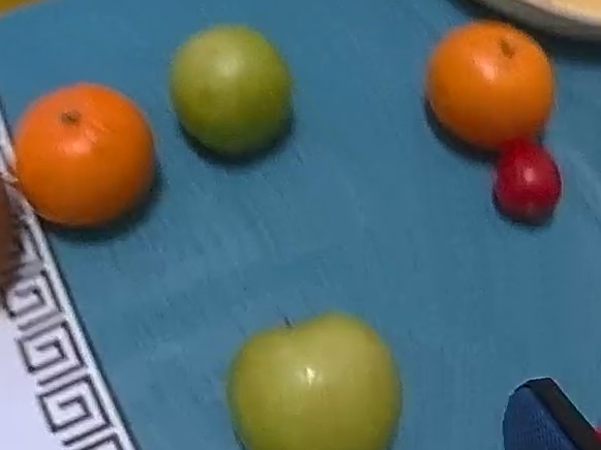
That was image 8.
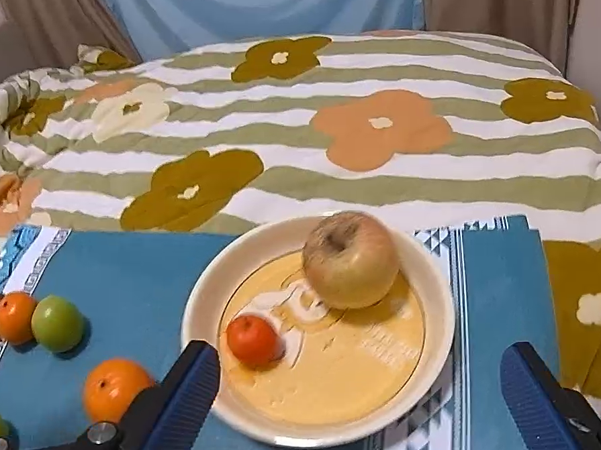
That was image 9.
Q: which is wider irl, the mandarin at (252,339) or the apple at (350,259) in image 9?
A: the apple
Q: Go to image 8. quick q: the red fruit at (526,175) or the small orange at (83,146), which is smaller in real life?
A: the red fruit
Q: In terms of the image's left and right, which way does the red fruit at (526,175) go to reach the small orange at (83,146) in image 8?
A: left
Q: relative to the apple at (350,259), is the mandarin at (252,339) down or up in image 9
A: down
